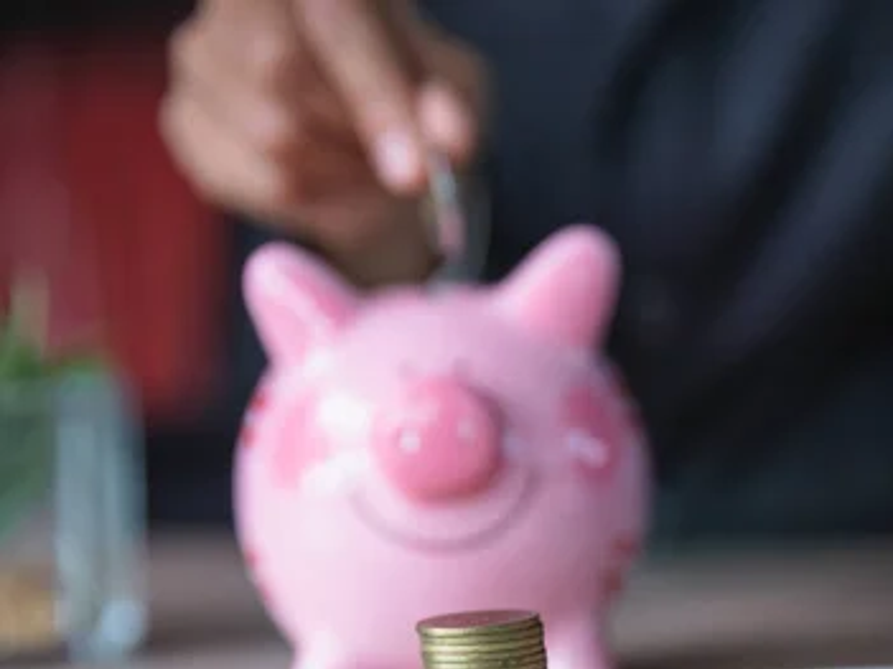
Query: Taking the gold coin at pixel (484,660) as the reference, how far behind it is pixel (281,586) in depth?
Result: 13.9 centimetres.
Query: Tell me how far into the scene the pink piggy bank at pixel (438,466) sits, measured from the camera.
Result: 56.9 centimetres.
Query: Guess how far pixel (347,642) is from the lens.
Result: 59.6 centimetres.
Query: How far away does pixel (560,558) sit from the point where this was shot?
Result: 59.3 centimetres.
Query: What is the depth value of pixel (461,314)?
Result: 60.3 centimetres.
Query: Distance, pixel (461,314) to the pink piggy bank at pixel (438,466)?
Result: 4.9 centimetres.
